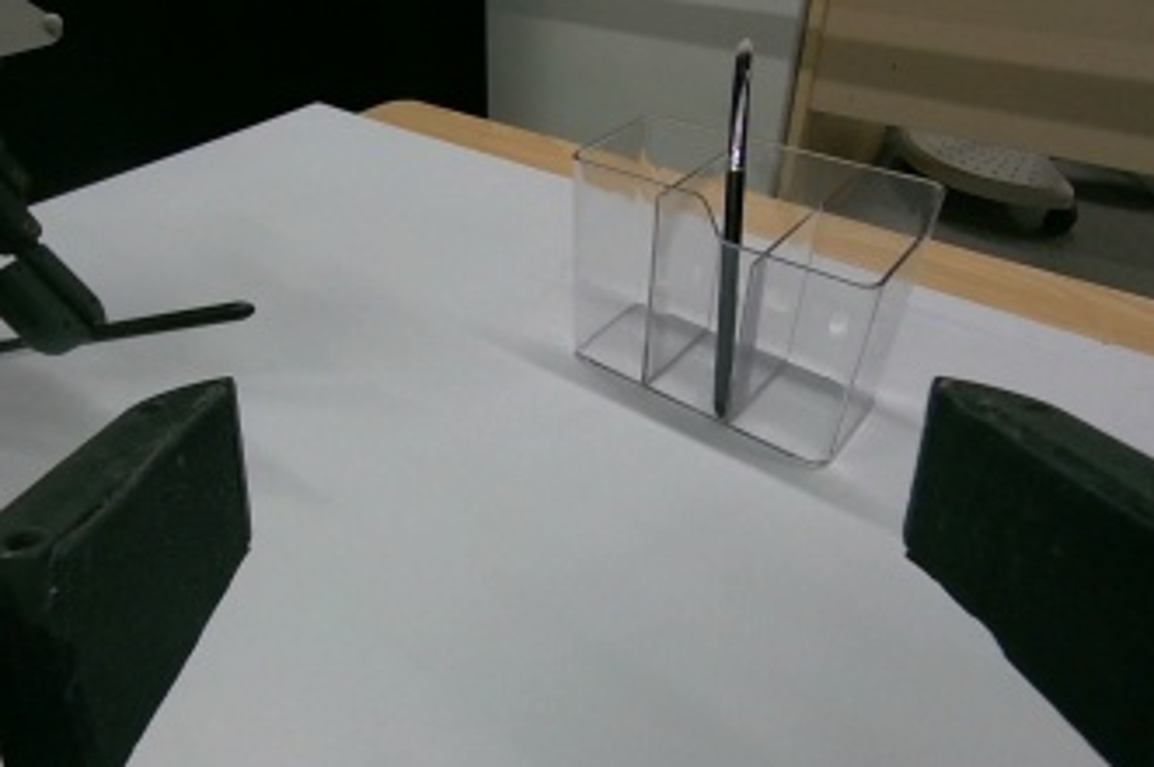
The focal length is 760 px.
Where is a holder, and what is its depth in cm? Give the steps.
Location: (838, 214)
Opposite edges: (682, 401), (770, 143)
Size in the image = √((770 − 682)² + (401 − 143)²) = 273 px
Real size ≈ 11.4 cm
Distance from the camera = focal length × real size / size in the image = 760 × 11.4 / 273 = 31.7 cm
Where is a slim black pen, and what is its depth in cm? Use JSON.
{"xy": [723, 332], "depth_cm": 29.9}
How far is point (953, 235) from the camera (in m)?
1.670
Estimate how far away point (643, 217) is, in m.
0.299
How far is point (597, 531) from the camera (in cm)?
28.2
